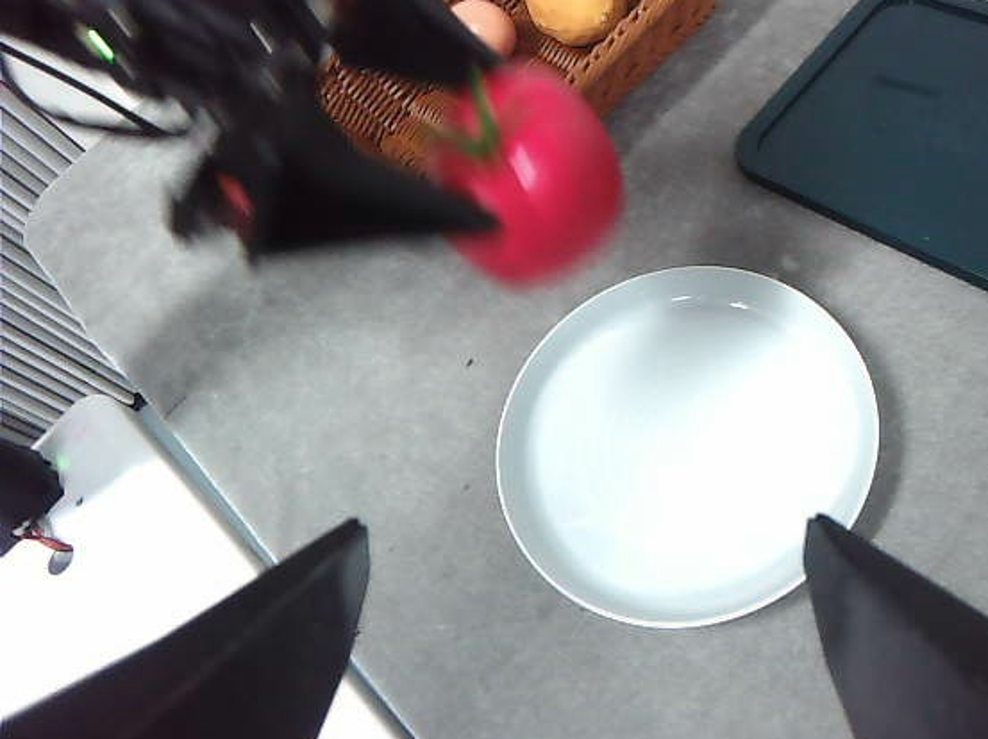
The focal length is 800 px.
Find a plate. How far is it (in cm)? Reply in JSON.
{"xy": [688, 441], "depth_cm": 39.5}
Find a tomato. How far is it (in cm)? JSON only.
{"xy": [538, 174], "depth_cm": 26.4}
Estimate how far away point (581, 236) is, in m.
0.279
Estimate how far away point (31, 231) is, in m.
0.691
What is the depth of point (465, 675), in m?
0.379
